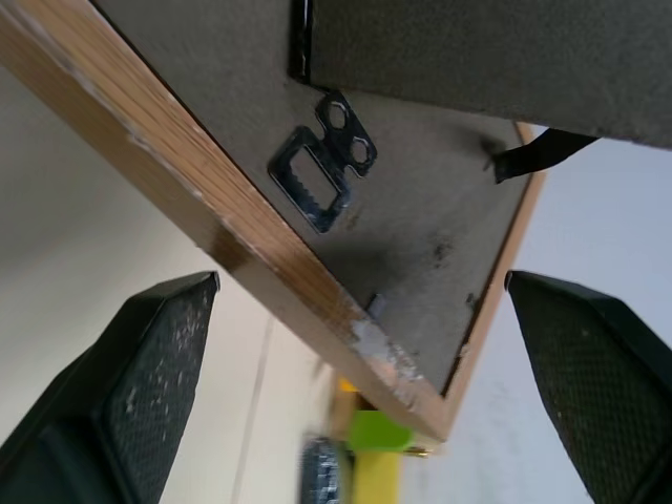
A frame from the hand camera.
**depth of point (100, 359)
[inches]**
2.4

**Relative to the camera, is point (360, 85) nearer than point (593, 450)? Write 1 for yes and 0 for no.**
0

**Is it more than 6 inches from the camera to point (567, 112)? Write 1 for yes and 0 for no.**
0

**Measure how far point (567, 112) and point (593, 450) are from each other. [inches]**
2.4

**Give me the range from the camera to point (615, 330). [inches]**
2.6

**Point (615, 330) to point (360, 85), how far in inches?**
2.7

